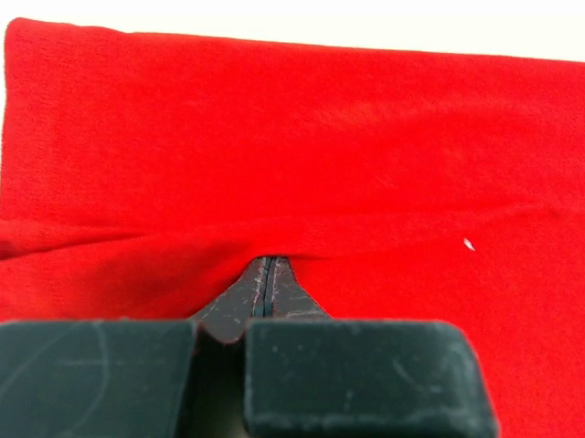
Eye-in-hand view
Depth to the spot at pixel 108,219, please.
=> 14.8cm, roughly.
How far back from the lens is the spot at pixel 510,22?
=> About 18.7cm from the camera.
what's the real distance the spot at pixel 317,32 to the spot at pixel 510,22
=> Roughly 10.4cm.
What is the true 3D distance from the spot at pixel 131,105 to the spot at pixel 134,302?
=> Looks like 8.6cm.
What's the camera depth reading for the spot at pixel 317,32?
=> That's 17.4cm.
